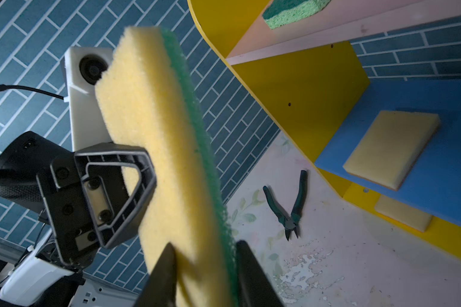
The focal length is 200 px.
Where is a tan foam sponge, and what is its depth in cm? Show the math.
Location: (381, 160)
Opposite edges: (368, 180), (412, 112)
Span in the image = sqrt((412 - 368)^2 + (180 - 112)^2) = 81 px
Real span ≈ 11.9 cm
Distance = focal length * real span / span in the image = 200 * 11.9 / 81 = 29.4 cm
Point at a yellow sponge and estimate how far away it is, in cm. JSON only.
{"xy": [147, 102], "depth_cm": 7.6}
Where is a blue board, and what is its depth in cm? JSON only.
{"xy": [443, 186], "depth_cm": 25.2}
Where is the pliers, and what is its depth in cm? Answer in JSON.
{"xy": [287, 221], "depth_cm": 51.8}
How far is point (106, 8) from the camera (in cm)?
55.7
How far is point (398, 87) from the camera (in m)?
0.368
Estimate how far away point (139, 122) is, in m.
0.088
